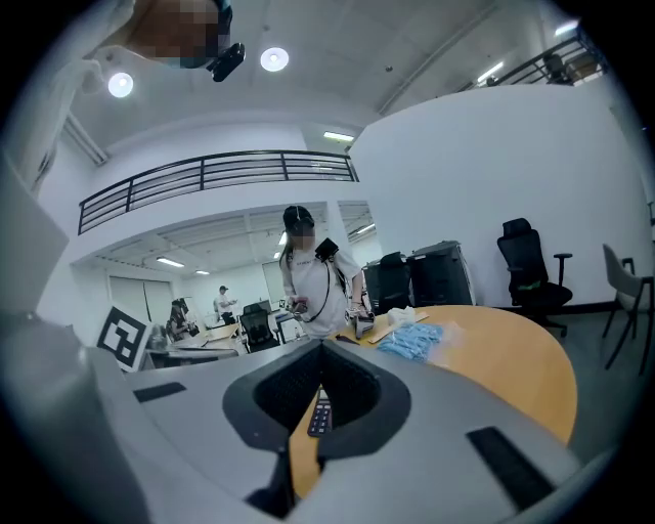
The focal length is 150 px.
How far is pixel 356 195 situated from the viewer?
9.554 ft

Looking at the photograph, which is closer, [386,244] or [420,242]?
[420,242]

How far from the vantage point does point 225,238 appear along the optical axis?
3110mm

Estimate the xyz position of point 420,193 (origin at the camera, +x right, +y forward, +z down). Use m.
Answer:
(1.423, 1.934, -1.031)

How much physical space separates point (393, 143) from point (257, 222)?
9.567 feet

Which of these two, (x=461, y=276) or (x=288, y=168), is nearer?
(x=461, y=276)

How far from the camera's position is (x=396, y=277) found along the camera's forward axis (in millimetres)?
1738

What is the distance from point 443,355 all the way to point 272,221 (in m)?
3.346

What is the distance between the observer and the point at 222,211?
2.004 meters

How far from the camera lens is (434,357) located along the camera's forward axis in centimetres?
39.2

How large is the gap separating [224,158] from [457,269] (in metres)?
3.832

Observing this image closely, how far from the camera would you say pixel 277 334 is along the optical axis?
2.422 metres

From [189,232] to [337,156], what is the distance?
356.9 cm

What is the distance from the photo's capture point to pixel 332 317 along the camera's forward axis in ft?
3.185

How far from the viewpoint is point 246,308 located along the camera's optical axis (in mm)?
2600

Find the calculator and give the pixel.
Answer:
(320, 413)

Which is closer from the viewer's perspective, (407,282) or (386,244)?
(407,282)

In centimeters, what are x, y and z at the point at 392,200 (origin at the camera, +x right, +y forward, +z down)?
(118.5, 239.8, -109.6)
